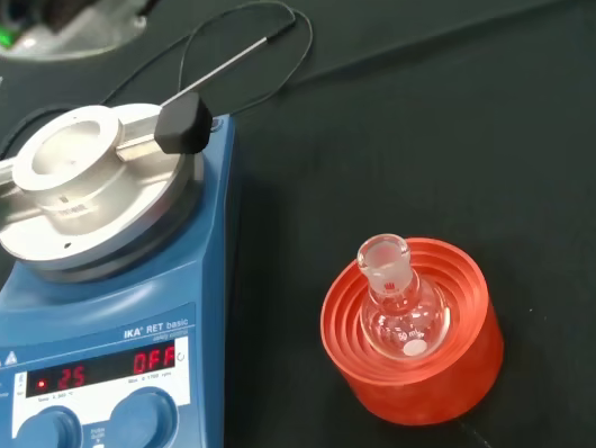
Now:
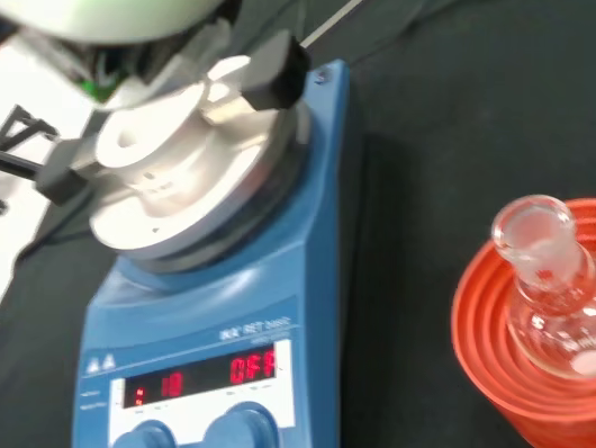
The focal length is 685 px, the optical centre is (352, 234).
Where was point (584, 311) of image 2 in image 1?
[411, 314]
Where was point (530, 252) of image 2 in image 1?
[380, 271]
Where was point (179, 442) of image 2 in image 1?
[83, 423]
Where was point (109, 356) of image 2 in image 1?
[11, 353]
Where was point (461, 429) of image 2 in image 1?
[319, 405]
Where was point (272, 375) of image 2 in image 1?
[172, 365]
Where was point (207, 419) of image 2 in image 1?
[112, 402]
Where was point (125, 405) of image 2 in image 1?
[27, 395]
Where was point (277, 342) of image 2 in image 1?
[176, 339]
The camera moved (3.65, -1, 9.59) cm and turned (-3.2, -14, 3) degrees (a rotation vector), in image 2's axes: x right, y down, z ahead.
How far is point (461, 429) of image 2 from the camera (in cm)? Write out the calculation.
Match in image 1: (319, 405)
Lens distortion: small
With the camera's turn undone = (319, 405) rotated by (3.2, 14, -3) degrees = (496, 365)
Shift in y = 365 - 429 = -64 px
Pixels from centre = 365 - 234 = 131 px
Depth = (focal length * move down - pixels from centre * move ahead) / shift = (685 * (-1) - 131 * 9.59) / (-64) = (-685 - 1256.29) / (-64) = -1941.29 / (-64) = 30.3 cm
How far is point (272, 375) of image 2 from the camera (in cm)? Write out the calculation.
Match in image 1: (172, 365)
Lens distortion: small
With the camera's turn undone = (172, 365) rotated by (3.2, 14, -3) degrees = (350, 327)
Shift in x = 350 - 272 = 78 px
Pixels from centre = 350 - 352 = -2 px
Depth = (focal length * move right - pixels from centre * move ahead) / shift = (685 * 3.65 - (-2) * 9.59) / 78 = (2500.25 - (-19.18)) / 78 = 2519.43 / 78 = 32.3 cm
